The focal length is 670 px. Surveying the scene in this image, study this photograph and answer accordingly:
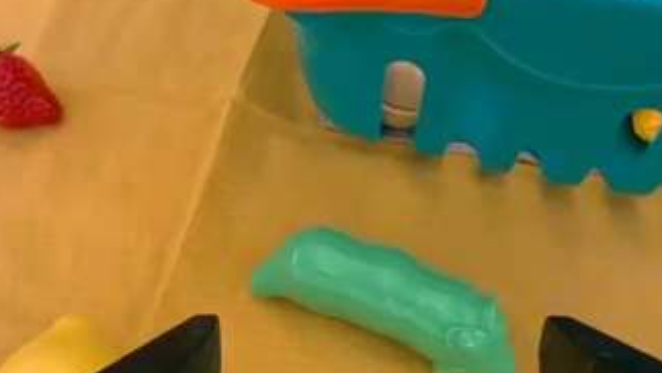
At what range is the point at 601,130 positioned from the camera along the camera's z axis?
21.8cm

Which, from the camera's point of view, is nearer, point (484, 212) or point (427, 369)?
point (427, 369)

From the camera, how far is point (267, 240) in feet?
0.792

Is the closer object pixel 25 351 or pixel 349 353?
pixel 25 351

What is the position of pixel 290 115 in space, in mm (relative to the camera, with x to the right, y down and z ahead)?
(-17, -29, 278)

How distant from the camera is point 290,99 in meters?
0.284

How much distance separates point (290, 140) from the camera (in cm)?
27.0

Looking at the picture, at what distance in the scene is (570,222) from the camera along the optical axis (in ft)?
0.817

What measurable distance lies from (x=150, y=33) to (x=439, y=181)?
152 mm

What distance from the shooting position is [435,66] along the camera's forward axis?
0.696 ft

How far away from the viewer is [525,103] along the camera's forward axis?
0.705 ft

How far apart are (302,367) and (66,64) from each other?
6.98 inches

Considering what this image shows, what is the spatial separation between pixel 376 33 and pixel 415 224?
0.248ft

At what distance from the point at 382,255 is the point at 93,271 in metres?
0.103

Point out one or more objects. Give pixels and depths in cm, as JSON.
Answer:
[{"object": "strawberry", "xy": [1, 87], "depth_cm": 26.1}, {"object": "lemon", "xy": [52, 365], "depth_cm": 17.3}, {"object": "green pod", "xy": [384, 300], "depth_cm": 20.7}]

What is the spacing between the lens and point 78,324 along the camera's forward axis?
0.611 ft

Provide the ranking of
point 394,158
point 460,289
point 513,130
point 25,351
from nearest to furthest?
point 25,351
point 460,289
point 513,130
point 394,158

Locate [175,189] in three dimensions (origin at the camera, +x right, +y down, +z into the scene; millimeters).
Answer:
(-60, 1, 255)
